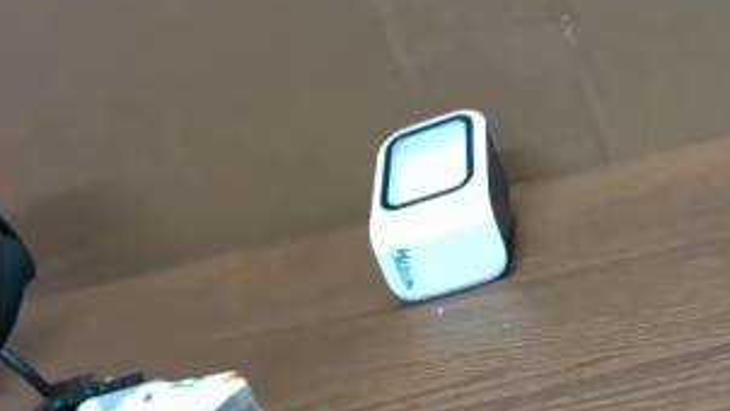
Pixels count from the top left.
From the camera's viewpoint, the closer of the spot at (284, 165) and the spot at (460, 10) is the spot at (460, 10).
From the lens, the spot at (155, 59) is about 76.8 centimeters away.
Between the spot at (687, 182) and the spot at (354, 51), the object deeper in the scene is the spot at (354, 51).
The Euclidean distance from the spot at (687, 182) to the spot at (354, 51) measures 29.8 centimeters.
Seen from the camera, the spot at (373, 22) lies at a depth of 65.3 centimeters.
